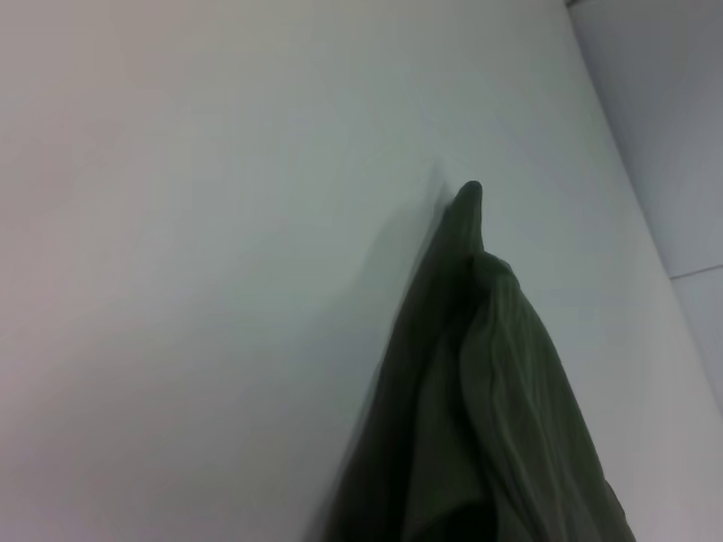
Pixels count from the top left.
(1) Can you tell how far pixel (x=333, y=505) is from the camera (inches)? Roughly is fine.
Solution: 7
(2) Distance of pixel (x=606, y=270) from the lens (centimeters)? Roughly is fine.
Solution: 59
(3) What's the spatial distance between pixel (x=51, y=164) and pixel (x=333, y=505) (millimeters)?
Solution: 109
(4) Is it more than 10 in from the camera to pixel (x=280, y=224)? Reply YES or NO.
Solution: NO
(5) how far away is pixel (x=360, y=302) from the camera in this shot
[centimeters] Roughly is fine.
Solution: 22
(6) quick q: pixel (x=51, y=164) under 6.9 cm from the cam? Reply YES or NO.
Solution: NO
